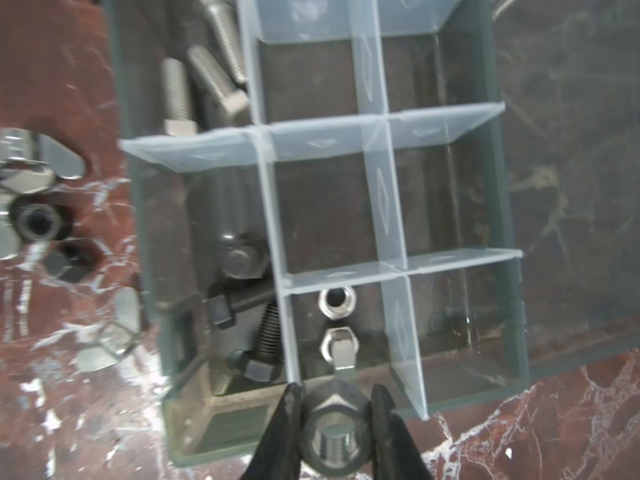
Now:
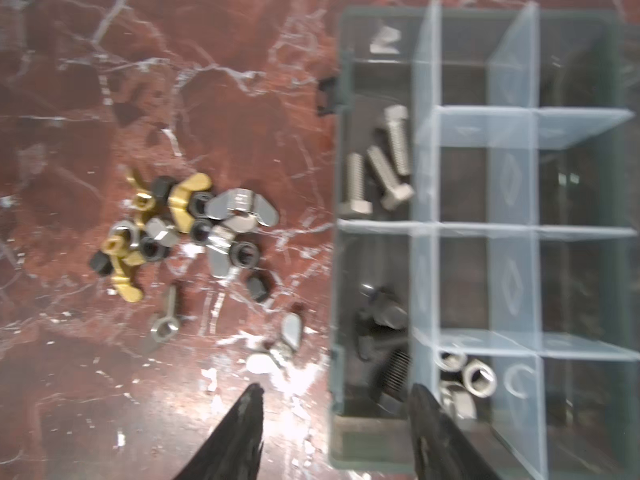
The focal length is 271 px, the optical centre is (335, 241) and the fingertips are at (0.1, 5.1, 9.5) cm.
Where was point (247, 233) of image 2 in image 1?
[43, 194]
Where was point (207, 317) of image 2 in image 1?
[12, 316]
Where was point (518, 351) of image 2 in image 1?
[388, 275]
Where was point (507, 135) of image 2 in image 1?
[358, 9]
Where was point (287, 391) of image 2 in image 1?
[144, 383]
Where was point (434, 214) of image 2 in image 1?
[257, 115]
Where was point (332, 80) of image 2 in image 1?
out of view
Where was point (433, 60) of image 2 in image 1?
out of view
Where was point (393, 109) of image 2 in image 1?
out of view
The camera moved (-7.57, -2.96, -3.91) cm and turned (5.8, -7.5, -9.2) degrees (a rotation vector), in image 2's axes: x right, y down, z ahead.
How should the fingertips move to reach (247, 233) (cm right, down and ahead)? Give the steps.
Match in image 1: (43, 194)
Lens distortion: small
Without the rotation = (43, 194) rotated by (-5.8, 7.5, 9.2) degrees = (122, 188)
Shift in x = 122 - 247 = -125 px
Pixels from centre = 122 - 335 = -213 px
Depth = (focal length * move right - pixels from centre * move ahead) / shift = (271 * (-7.57) - (-213) * (-3.91)) / (-125) = (-2051.47 - 832.83) / (-125) = -2884.3 / (-125) = 23.1 cm
Right of the camera = (x - centre x) * depth / focal length = (247 - 335) * 23.1 / 271 = -7.5 cm
Down from the camera = (y - centre y) * depth / focal length = (233 - 241) * 23.1 / 271 = -0.7 cm
Offset = (right, down, depth) - fingertips = (-7.5, -0.7, 23.1) - (0.1, 5.1, 9.5) = (-7.6, -5.8, 13.6) cm
Between the fingers? no
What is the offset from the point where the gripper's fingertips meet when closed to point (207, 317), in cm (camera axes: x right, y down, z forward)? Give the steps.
Match in image 1: (12, 316)
Lens distortion: small
Without the rotation = (12, 316) rotated by (-5.8, 7.5, 9.2) degrees = (72, 289)
Shift in x = 72 - 207 = -135 px
Pixels from centre = 72 - 335 = -263 px
Depth = (focal length * move right - pixels from centre * move ahead) / shift = (271 * (-7.57) - (-263) * (-3.91)) / (-135) = (-2051.47 - 1028.33) / (-135) = -3079.8 / (-135) = 22.8 cm
Right of the camera ~ -10.8 cm
Down from the camera ~ 6.0 cm
Offset = (right, down, depth) - fingertips = (-10.8, 6.0, 22.8) - (0.1, 5.1, 9.5) = (-10.9, 0.9, 13.3) cm
Between the fingers? no
